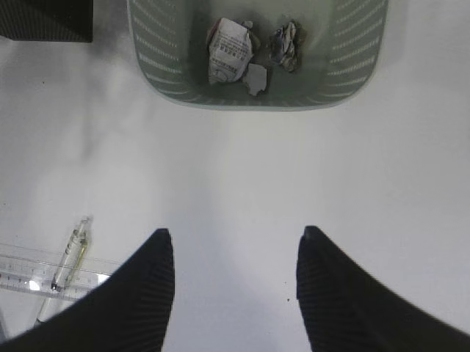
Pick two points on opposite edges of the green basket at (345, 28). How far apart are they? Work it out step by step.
Physical size ≈ 14.6 cm
Opposite edges: (136, 55), (377, 55)
Size in the image = 377 - 136 = 241 px
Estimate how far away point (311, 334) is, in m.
0.10
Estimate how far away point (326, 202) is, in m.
0.31
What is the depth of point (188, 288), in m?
0.32
